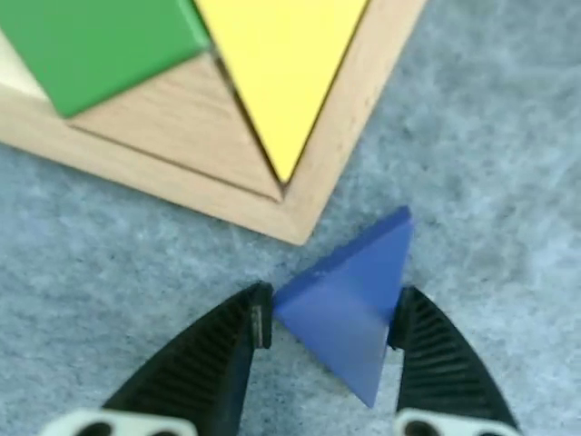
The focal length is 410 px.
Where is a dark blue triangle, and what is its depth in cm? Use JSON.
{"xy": [349, 301], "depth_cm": 10.5}
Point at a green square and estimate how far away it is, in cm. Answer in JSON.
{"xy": [101, 41], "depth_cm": 7.8}
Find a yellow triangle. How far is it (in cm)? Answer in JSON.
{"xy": [282, 64], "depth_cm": 8.0}
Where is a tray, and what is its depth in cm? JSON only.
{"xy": [338, 173], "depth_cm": 9.3}
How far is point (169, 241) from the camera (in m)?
0.11
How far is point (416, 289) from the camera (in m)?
0.12
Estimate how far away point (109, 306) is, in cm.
12.2
